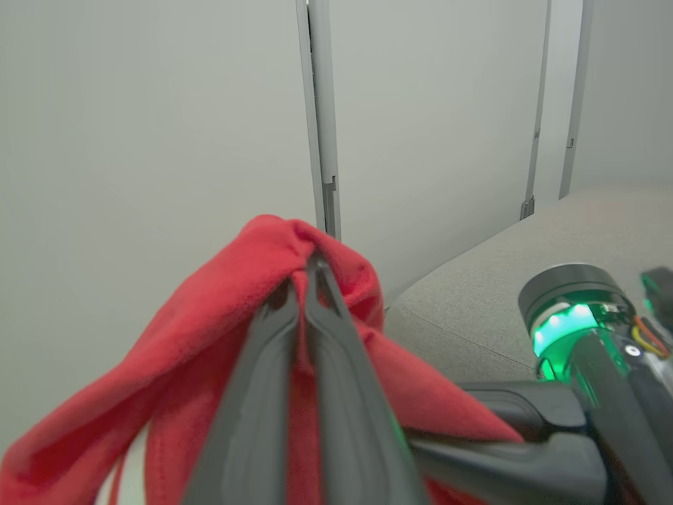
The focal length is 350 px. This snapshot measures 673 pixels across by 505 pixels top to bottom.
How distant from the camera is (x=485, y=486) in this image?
0.09 m

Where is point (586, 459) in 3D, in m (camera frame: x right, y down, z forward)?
(0.068, 0.056, 0.096)

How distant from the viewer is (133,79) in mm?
464

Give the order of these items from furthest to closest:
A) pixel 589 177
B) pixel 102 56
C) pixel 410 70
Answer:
pixel 589 177 → pixel 410 70 → pixel 102 56

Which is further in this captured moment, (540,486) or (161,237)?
(161,237)

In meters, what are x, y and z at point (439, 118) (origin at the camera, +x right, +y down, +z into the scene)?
(0.295, -0.386, 0.993)

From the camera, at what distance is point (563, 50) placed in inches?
53.66

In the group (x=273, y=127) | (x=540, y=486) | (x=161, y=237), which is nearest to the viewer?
(x=540, y=486)

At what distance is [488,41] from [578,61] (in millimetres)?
563

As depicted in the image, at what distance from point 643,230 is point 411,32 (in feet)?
2.21

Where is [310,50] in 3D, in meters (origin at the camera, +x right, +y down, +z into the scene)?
(-0.051, -0.399, 0.655)

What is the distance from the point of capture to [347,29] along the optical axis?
0.69m

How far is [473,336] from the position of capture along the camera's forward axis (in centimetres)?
49.3

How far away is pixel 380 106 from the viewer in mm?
819

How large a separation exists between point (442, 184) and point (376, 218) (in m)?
0.31

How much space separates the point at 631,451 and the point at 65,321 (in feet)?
2.05

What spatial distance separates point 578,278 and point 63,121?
57.4 cm

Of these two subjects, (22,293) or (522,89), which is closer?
(22,293)

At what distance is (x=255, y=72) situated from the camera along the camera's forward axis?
588 mm

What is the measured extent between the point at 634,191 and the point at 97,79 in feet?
4.23

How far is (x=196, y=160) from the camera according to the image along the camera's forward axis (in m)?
0.56

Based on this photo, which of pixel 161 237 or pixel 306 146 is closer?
pixel 161 237

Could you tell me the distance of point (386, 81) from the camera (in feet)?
2.66
